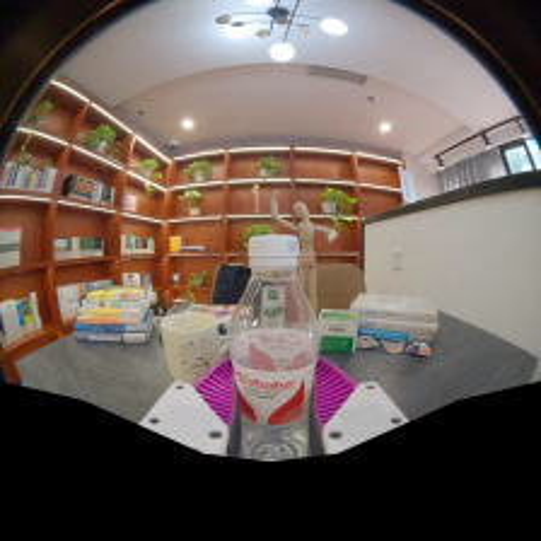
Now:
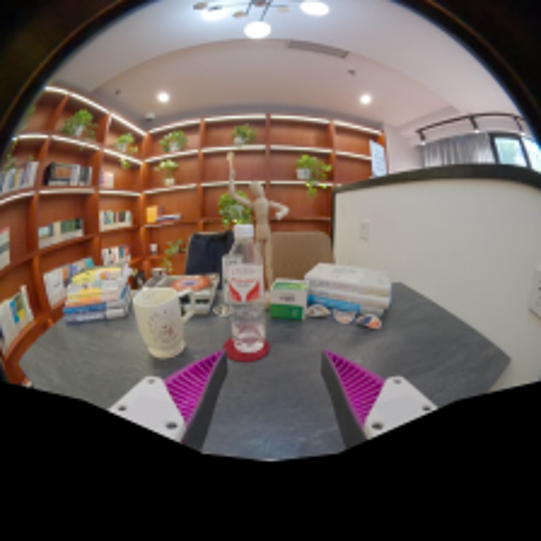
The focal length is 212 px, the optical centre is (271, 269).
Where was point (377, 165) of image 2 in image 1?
[407, 192]
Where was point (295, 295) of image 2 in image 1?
[346, 326]
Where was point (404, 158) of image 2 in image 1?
[425, 186]
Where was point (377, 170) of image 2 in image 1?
[407, 197]
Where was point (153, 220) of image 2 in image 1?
[176, 250]
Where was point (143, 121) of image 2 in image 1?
[167, 148]
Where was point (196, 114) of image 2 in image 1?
[221, 144]
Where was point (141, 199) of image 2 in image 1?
[164, 227]
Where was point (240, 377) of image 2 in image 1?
hidden
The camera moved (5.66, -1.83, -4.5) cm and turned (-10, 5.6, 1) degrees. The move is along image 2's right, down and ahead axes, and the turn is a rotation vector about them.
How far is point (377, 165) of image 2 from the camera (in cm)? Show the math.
Same point in image 1: (407, 192)
Lens distortion: too large to triangulate
Depth ≈ 84.6 cm
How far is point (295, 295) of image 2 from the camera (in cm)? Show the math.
Same point in image 1: (346, 326)
Lens distortion: too large to triangulate
Depth ≈ 46.9 cm
